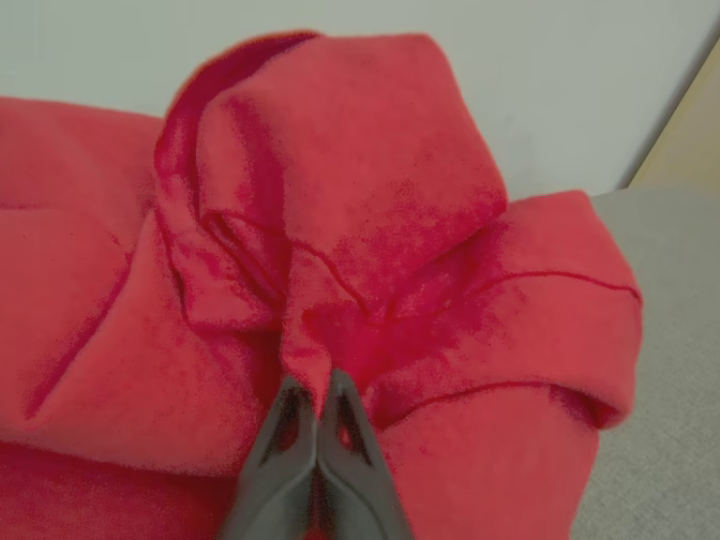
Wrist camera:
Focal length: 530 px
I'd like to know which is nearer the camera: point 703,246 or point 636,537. point 636,537
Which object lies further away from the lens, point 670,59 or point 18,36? point 670,59
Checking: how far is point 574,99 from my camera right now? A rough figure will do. 75 cm
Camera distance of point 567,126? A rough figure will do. 78 cm
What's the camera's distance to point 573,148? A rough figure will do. 81 cm
